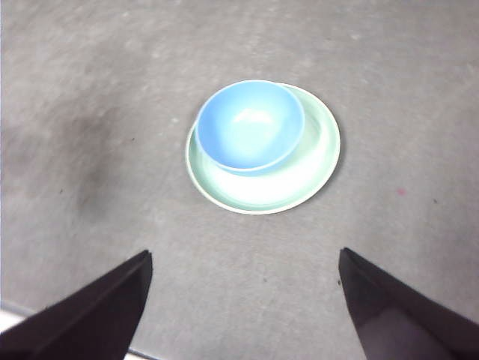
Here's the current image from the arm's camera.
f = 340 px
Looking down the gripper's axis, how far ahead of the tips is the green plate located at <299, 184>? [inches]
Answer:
11.4
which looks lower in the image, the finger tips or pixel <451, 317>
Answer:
pixel <451, 317>
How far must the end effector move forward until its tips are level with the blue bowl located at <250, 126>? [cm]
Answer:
37.3
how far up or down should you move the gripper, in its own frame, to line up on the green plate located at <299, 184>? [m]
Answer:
down 0.088
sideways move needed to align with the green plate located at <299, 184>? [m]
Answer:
right 0.068
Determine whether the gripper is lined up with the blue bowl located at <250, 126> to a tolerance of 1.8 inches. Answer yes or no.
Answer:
yes
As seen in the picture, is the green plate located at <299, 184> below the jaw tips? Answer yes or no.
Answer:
no
